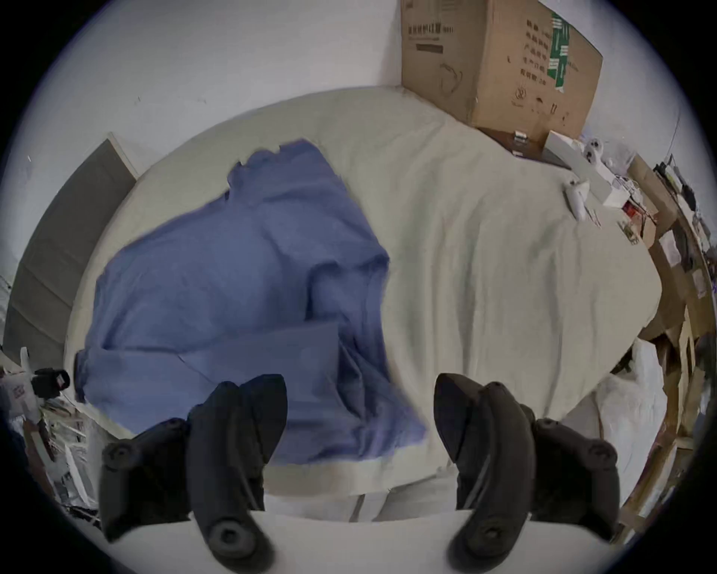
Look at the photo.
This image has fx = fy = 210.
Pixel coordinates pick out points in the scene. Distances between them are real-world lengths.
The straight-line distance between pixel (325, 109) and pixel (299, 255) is 563 millimeters.
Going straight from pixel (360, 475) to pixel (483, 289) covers 204 millimeters.
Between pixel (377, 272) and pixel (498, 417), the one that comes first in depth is pixel (498, 417).
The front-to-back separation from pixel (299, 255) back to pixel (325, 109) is 263 millimeters.
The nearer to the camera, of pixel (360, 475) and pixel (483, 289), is pixel (360, 475).
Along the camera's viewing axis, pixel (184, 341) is 189 millimeters out.
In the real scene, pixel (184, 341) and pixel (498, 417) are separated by 289 millimeters, point to point.
